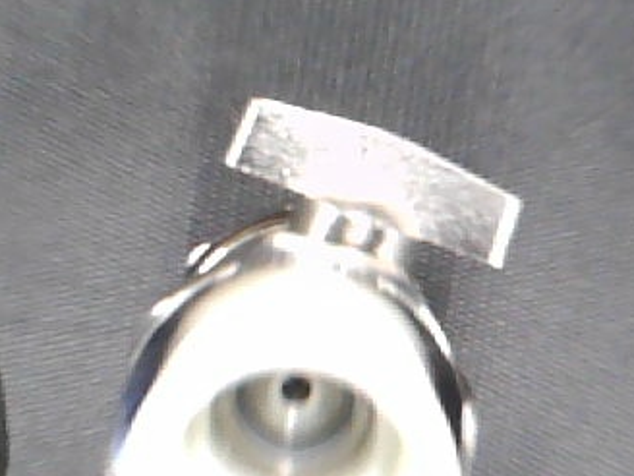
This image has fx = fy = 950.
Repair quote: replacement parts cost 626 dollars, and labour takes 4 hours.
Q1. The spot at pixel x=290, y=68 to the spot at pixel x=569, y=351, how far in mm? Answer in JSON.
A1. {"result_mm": 90}

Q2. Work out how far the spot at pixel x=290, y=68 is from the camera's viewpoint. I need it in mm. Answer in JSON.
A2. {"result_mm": 210}

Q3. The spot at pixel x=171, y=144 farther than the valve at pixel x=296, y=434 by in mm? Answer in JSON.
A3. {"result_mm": 61}

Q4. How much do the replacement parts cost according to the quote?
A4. 626 dollars

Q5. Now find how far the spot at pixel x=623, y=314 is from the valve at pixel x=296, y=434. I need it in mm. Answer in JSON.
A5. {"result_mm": 101}

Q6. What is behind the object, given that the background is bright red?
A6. The background is dark grey, not red

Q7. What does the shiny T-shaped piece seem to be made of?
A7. Silvery metal

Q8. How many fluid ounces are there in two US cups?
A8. Two US cups hold 16 US fluid ounces.

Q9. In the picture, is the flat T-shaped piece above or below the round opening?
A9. The flat T-shaped piece is above the round opening.

